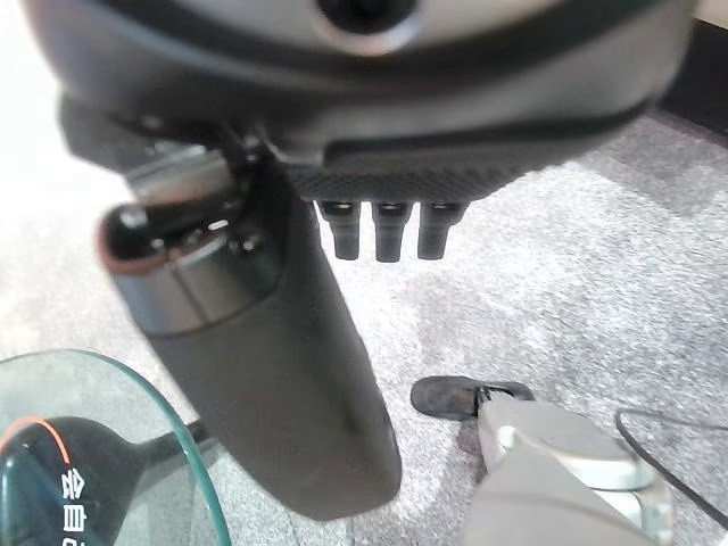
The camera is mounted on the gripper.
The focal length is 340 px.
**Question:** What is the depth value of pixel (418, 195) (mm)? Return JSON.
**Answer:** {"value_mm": 79}

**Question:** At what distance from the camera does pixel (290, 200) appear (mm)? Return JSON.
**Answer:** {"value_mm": 61}

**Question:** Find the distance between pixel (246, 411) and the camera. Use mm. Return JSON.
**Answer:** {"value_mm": 71}

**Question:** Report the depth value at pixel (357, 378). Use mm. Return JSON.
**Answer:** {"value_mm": 82}

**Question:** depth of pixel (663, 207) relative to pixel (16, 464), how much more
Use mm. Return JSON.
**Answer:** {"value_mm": 190}

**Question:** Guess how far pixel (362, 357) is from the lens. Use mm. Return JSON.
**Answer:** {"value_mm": 85}

